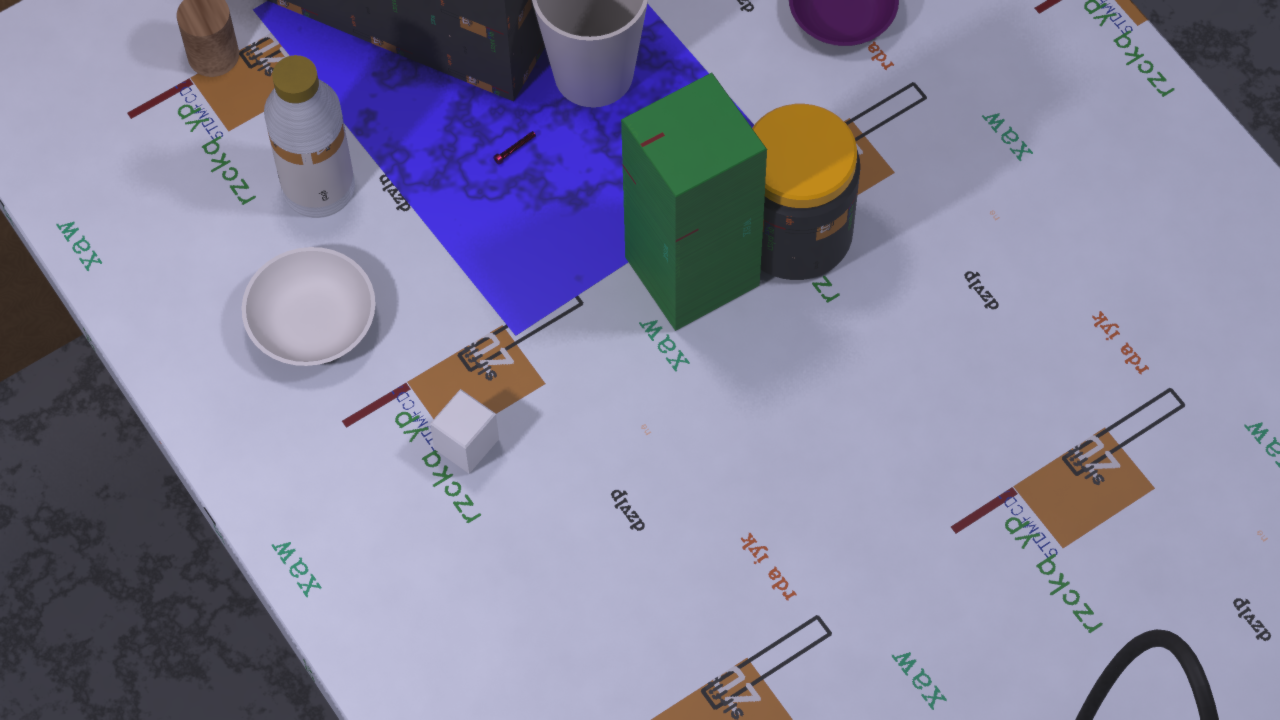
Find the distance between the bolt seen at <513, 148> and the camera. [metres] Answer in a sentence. The bolt seen at <513, 148> is at a depth of 2.1 m.
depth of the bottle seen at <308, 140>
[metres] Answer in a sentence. The camera is separated from the bottle seen at <308, 140> by 2.0 m.
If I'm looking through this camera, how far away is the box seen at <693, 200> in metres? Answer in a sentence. The box seen at <693, 200> has a depth from the camera of 1.9 m.
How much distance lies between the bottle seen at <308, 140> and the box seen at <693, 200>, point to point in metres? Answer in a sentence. The 3D distance between the bottle seen at <308, 140> and the box seen at <693, 200> comes to 0.3 m.
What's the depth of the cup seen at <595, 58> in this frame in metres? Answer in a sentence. The distance between the lens and the cup seen at <595, 58> is 2.1 m.
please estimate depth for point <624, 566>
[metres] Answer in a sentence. Point <624, 566> has a depth from the camera of 2.0 m.
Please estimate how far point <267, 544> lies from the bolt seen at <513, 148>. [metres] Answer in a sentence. Between point <267, 544> and the bolt seen at <513, 148>, the distance is 0.3 m.
